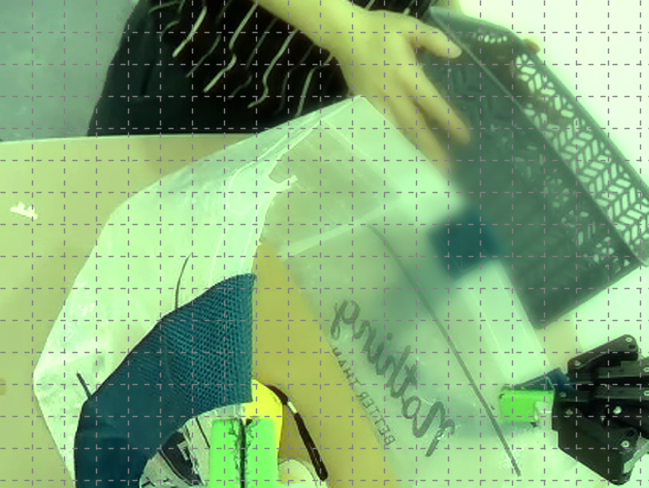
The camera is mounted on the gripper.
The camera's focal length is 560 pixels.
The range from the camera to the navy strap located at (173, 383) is 13.8 cm.
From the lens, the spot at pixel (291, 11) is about 48.4 cm away.
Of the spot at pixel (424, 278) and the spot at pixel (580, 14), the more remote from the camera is the spot at pixel (580, 14).
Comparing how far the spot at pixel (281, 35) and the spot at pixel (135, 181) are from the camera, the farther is the spot at pixel (281, 35).
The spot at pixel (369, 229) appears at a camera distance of 30.8 cm.
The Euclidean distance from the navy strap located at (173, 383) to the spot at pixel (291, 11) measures 42.5 cm.
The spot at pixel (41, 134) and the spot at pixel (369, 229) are 141.2 cm apart.
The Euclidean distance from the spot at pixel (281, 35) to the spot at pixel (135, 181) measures 23.4 cm.
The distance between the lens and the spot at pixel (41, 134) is 142.6 cm.
